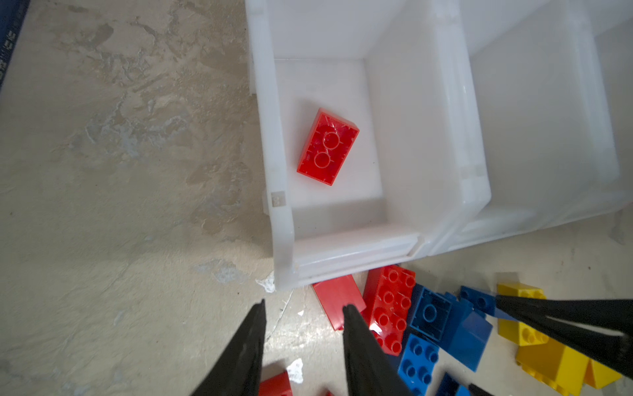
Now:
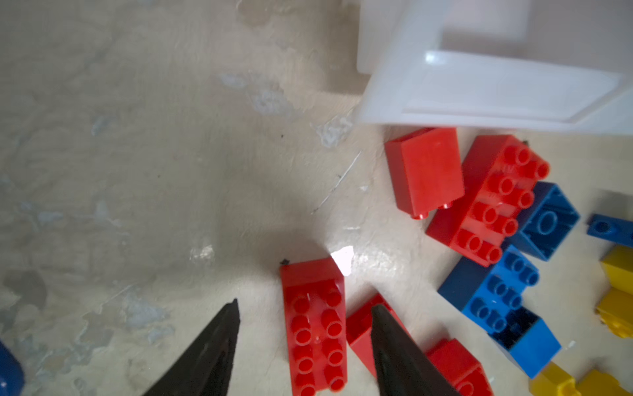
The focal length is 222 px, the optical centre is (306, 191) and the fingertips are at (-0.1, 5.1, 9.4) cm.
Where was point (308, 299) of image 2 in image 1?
out of view
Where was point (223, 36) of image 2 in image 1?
[195, 244]
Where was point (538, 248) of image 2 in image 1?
[428, 333]
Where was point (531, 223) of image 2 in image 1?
[416, 317]
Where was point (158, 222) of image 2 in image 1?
[157, 376]
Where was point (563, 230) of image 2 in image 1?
[444, 315]
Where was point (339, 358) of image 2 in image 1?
out of view
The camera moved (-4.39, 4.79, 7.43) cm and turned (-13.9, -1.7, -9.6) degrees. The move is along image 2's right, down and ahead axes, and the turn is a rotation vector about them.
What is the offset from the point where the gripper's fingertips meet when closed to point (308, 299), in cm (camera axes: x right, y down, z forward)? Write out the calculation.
Match in image 1: out of view, so can't triangulate
Estimated depth ~ 10.8 cm
Right of the camera ~ 0.1 cm
Down from the camera ~ 4.9 cm
From the fingertips = (right, down, depth) - fingertips = (0.1, 4.9, 10.8) - (-0.1, 5.1, 9.4) = (0.2, -0.2, 1.4) cm
Between the fingers? maybe
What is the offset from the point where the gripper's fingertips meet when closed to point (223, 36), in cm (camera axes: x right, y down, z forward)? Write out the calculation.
Match in image 1: (195, 244)
Lens distortion: small, but non-square pixels can throw off triangulation
Estimated depth ~ 10.1 cm
Right of the camera ~ -3.8 cm
Down from the camera ~ -6.6 cm
From the fingertips = (right, down, depth) - fingertips = (-3.8, -6.6, 10.1) - (-0.1, 5.1, 9.4) = (-3.7, -11.7, 0.7) cm
Between the fingers? no
